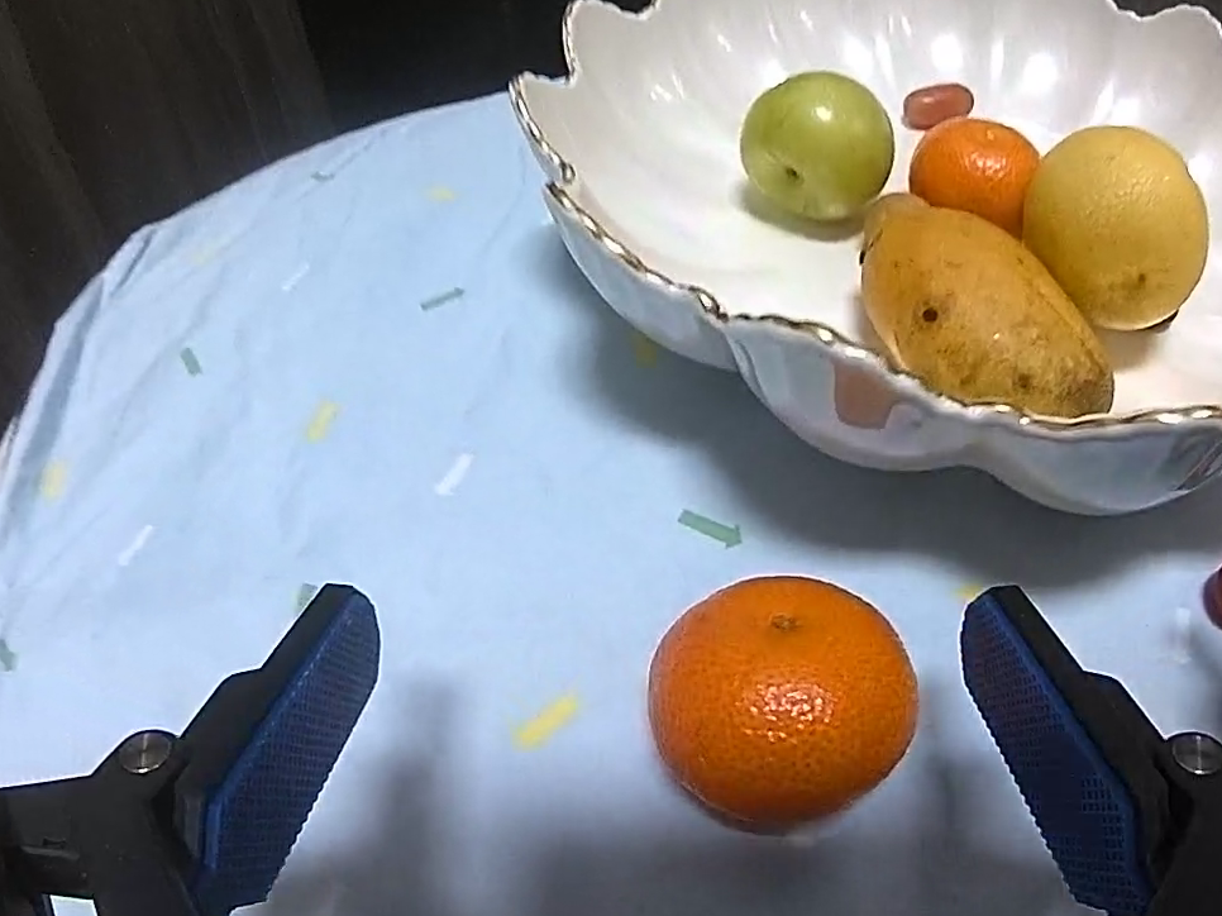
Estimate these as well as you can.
Operator: Name the side of the green apple where the yellow round fruit @ (1116, 216) isn't, left or right.
Robot: left
Operator: Which side of centre, right or left, is the only one the green apple is absent from?
Robot: left
Operator: If every pixel's y were replaced by height minus y, which side would the yellow round fruit @ (1116, 216) land on, left or right?
Robot: right
